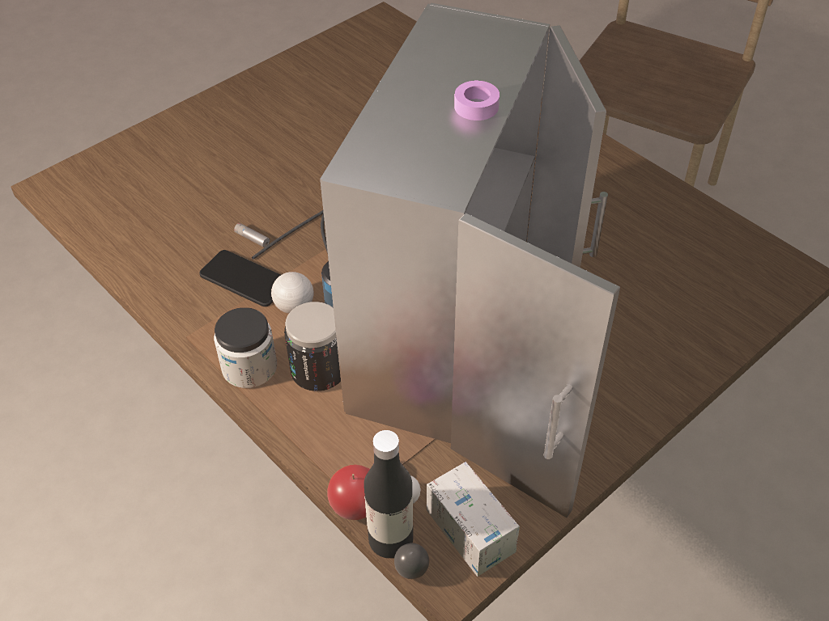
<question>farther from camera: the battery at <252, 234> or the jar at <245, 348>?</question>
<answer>battery</answer>
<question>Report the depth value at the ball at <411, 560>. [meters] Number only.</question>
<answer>1.27</answer>
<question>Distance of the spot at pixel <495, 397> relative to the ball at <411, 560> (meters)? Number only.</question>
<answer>0.23</answer>
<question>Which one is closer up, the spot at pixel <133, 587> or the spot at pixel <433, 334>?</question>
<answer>spot at pixel <433, 334></answer>
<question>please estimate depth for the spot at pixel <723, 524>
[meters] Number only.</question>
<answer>2.35</answer>
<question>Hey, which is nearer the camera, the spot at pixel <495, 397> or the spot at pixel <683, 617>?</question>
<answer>spot at pixel <495, 397></answer>
